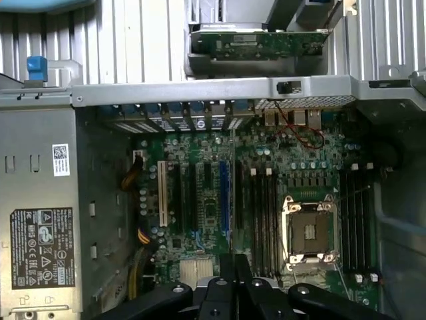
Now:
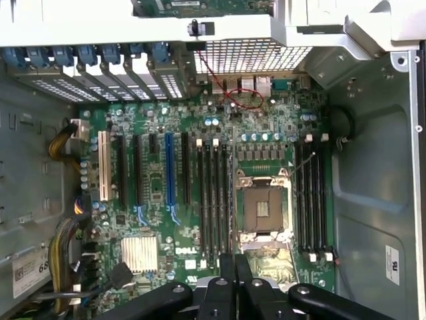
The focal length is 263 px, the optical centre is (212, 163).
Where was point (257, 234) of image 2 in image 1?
[305, 256]
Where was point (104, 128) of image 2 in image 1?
[161, 157]
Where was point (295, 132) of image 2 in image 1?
[340, 160]
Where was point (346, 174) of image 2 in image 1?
[391, 201]
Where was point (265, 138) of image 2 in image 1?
[313, 166]
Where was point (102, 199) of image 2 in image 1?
[161, 225]
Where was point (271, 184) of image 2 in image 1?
[318, 209]
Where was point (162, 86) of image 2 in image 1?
[227, 123]
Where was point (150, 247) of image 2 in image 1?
[205, 269]
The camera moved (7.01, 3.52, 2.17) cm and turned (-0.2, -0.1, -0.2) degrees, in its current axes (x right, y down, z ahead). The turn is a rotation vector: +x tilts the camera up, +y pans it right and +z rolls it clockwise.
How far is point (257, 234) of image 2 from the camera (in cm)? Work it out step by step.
In image 1: (305, 256)
Lens distortion: small
Corrected for the turn = (305, 256) rotated by (0.2, 0.1, 0.2) degrees = (305, 255)
Parallax in x = 305 − 257 = 48 px
Pixels from centre = 305 − 212 = 93 px
Depth = (focal length × move right − pixels from centre × move ahead) / parallax = (263 × 7.01 − 93 × 2.17) / 48 = (1843.63 − 201.81) / 48 = 1641.82 / 48 = 34.2 cm
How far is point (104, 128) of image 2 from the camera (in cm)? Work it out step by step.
In image 1: (161, 157)
Lens distortion: small
Corrected for the turn = (161, 157) rotated by (0.2, 0.1, 0.2) degrees = (161, 156)
Parallax in x = 161 − 104 = 57 px
Pixels from centre = 161 − 212 = -51 px
Depth = (focal length × move right − pixels from centre × move ahead) / parallax = (263 × 7.01 − (-51) × 2.17) / 57 = (1843.63 − (-110.67)) / 57 = 1954.3 / 57 = 34.3 cm
